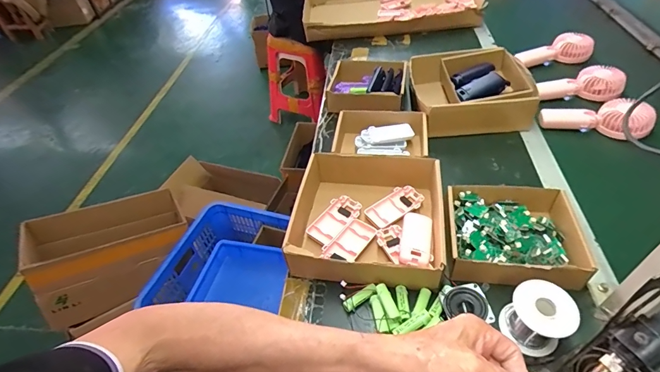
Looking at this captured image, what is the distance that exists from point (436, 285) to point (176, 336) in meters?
0.31

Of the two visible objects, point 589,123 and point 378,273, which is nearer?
point 378,273

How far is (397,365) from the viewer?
28.3cm

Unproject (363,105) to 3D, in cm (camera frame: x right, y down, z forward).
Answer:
(6.9, -16.7, 75.0)

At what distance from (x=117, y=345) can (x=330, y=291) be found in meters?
0.26

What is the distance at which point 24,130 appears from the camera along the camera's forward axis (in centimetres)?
221.8

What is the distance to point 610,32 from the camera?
921 mm

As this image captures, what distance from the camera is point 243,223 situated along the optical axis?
1.16 meters

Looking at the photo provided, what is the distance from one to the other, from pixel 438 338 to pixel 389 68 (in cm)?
61.9

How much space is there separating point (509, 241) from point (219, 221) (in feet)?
2.88

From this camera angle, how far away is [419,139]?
68.3cm

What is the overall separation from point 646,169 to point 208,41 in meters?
2.58

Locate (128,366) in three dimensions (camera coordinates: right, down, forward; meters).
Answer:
(-0.165, 0.147, 0.295)

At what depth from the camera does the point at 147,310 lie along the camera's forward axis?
0.33m

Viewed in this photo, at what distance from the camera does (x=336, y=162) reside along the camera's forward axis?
0.61 metres

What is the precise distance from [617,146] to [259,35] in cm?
204.6

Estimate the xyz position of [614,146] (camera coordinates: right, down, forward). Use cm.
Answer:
(51.6, -7.2, 65.5)

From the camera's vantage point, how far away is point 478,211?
1.725 ft

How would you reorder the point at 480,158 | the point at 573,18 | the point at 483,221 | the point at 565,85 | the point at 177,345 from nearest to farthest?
the point at 177,345
the point at 483,221
the point at 480,158
the point at 565,85
the point at 573,18

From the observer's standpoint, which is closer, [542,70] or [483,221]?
[483,221]

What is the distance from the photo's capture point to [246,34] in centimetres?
264.8

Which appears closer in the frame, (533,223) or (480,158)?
(533,223)

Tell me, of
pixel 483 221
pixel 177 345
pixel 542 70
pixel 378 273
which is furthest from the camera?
pixel 542 70
